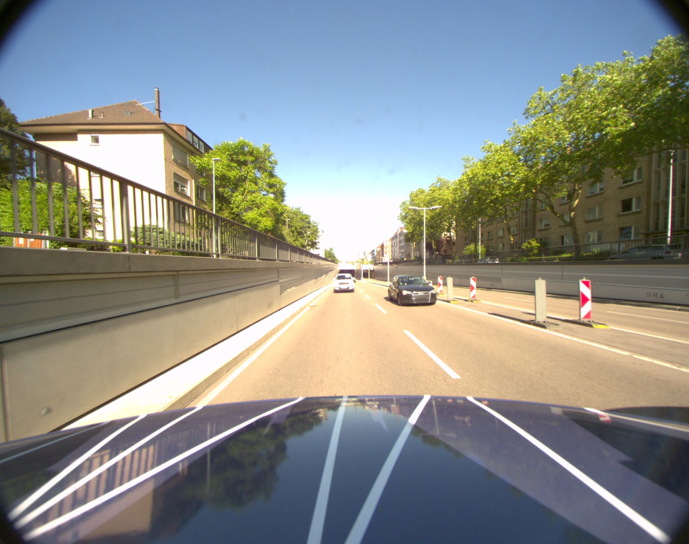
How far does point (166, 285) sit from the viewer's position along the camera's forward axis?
11.9 ft

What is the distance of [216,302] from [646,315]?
603 inches

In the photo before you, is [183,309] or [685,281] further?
[685,281]

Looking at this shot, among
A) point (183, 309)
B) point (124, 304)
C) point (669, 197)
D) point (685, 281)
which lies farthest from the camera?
point (669, 197)

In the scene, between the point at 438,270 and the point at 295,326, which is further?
the point at 438,270

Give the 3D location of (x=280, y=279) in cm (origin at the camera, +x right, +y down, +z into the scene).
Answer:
(-271, 18, 996)

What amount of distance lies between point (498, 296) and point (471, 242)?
41288 millimetres

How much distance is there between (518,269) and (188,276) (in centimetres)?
2295

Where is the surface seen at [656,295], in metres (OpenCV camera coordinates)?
(14.05, 0.95, 10.96)

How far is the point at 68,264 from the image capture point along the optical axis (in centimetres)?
1073

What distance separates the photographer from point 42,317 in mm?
2152

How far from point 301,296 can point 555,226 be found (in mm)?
36065

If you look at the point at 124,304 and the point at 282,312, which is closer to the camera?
the point at 124,304

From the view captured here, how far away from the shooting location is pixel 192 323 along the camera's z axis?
4.18m

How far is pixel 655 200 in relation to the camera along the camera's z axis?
21.7 meters

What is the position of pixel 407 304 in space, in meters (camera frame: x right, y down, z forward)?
(2.98, 1.42, 11.71)

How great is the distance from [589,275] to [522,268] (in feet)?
17.2

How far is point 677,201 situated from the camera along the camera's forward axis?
2015cm

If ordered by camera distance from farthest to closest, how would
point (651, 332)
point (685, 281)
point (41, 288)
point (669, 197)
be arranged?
point (669, 197) → point (685, 281) → point (651, 332) → point (41, 288)

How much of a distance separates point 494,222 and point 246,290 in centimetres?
5055

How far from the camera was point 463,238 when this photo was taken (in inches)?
2270

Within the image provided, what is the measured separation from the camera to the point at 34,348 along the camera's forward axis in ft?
6.89

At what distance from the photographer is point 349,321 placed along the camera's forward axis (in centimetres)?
878
